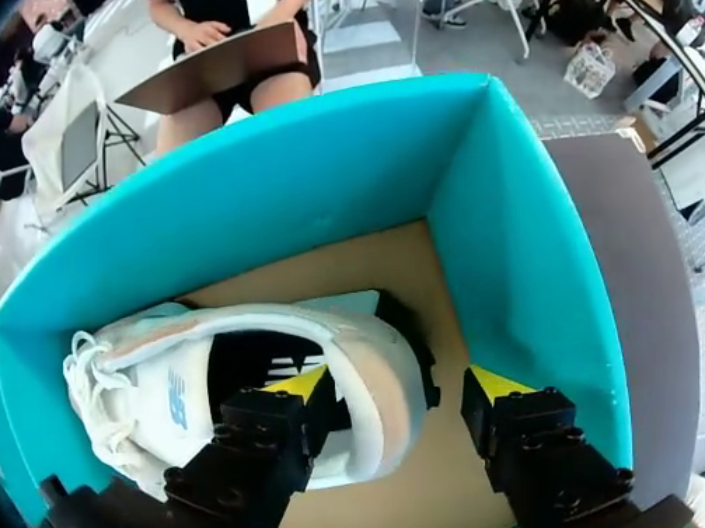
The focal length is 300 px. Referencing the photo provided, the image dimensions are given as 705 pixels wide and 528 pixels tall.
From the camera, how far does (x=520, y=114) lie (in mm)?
73

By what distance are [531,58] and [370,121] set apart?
1.834 metres

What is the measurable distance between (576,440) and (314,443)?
0.082 metres

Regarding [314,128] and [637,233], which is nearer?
[314,128]

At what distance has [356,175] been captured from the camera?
4.80 inches

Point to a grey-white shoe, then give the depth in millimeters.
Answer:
[170, 392], 101 millimeters

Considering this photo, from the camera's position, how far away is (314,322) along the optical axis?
0.104 metres

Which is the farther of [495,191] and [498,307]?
[498,307]

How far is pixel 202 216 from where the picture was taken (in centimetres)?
11.4

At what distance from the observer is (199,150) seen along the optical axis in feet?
0.259

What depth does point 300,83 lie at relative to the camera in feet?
1.667

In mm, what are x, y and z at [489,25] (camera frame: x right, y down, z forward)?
(755, -1458, 1204)

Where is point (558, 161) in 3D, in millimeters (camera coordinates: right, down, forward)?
(195, -101, 221)

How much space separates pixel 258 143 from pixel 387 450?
0.343 feet

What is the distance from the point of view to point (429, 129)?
9.9 centimetres

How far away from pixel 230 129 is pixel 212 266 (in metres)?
0.117

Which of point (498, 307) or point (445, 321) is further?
point (445, 321)

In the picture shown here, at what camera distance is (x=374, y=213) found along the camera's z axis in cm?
17.2
